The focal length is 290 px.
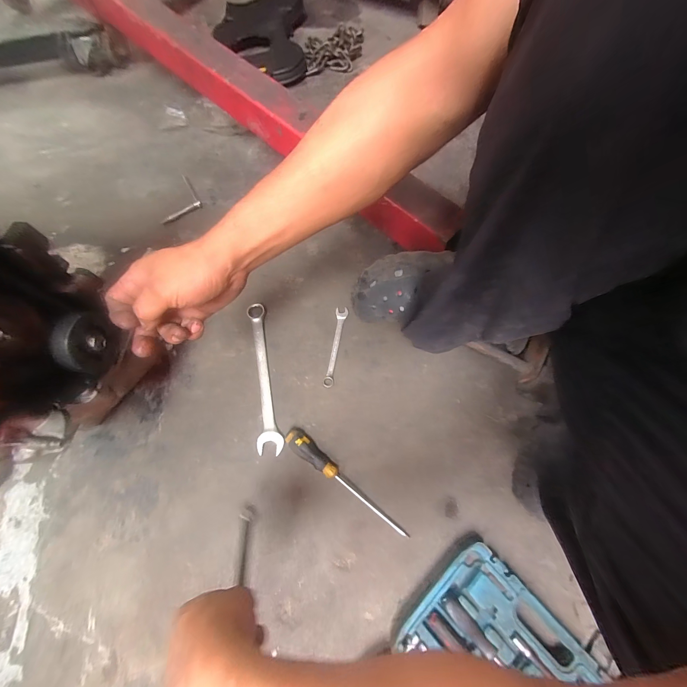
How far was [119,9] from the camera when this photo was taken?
60.0 cm

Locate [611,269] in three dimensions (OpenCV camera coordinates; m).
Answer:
(0.177, -0.049, 0.193)

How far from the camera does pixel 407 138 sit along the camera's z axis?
255 mm

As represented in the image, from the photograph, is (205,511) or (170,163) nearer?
(205,511)

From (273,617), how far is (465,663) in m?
0.38

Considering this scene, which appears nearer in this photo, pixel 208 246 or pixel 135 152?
pixel 208 246

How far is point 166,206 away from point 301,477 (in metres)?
0.67

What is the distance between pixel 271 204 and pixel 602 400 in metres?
0.36

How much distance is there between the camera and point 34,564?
1.477ft

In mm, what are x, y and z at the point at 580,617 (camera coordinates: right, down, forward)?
(357, 413, 441)

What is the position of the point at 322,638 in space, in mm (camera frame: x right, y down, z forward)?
(-30, 434, 429)

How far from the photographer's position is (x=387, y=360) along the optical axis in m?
0.56

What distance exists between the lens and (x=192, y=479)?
1.591ft

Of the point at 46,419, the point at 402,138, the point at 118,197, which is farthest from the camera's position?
the point at 118,197

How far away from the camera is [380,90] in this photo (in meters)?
0.24

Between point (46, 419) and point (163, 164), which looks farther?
point (163, 164)

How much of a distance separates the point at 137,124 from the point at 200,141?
0.581 ft

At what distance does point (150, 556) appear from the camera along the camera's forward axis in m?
0.45

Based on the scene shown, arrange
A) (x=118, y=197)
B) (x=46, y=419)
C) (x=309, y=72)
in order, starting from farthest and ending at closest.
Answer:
(x=309, y=72), (x=118, y=197), (x=46, y=419)

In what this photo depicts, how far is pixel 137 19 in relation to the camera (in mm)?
591

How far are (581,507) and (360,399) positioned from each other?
347mm

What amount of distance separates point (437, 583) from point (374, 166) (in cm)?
55.0

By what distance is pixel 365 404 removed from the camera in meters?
0.54
